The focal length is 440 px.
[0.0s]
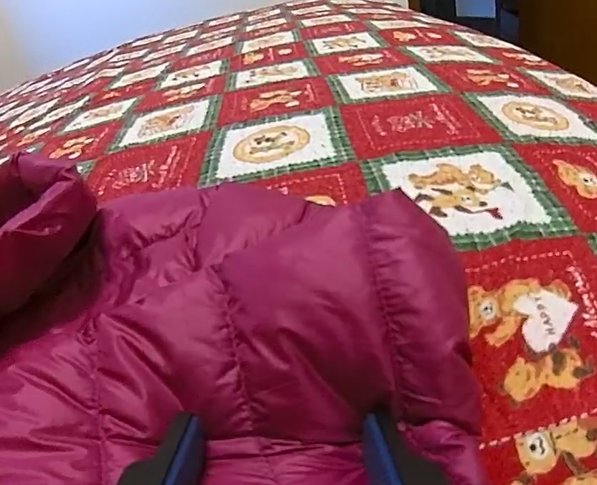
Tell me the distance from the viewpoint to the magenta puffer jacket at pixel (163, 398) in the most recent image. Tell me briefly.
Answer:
It's about 11.2 centimeters away.
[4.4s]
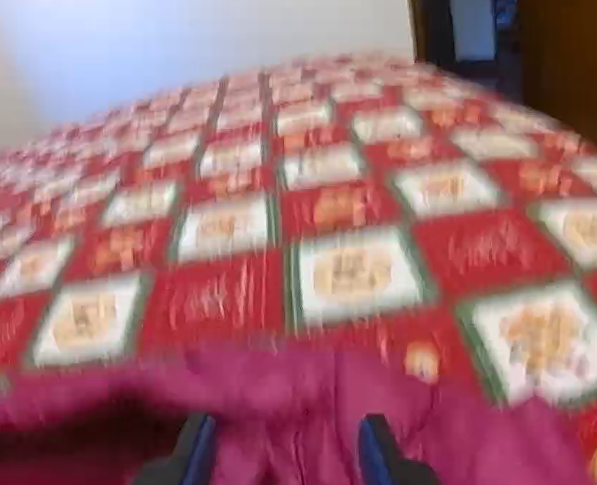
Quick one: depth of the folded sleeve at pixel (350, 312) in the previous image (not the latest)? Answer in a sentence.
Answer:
The folded sleeve at pixel (350, 312) in the previous image (not the latest) sits about 11.1 centimeters away.
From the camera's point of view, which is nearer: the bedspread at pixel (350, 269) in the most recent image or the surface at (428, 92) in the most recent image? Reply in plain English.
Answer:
Should be the bedspread at pixel (350, 269) in the most recent image.
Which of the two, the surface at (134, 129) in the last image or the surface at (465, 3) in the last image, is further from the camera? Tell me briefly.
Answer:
The surface at (465, 3) in the last image.
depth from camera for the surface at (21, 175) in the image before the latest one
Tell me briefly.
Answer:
Around 17.5 centimeters.
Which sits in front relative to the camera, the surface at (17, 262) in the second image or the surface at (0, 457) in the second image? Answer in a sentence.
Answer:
It looks like the surface at (0, 457) in the second image is nearer.
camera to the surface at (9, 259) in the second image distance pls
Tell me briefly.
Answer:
Maybe 40.6 centimeters.
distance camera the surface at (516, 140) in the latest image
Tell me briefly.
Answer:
Roughly 44.5 centimeters.
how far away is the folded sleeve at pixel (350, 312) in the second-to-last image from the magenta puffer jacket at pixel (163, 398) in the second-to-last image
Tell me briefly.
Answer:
5.6 centimeters or so.
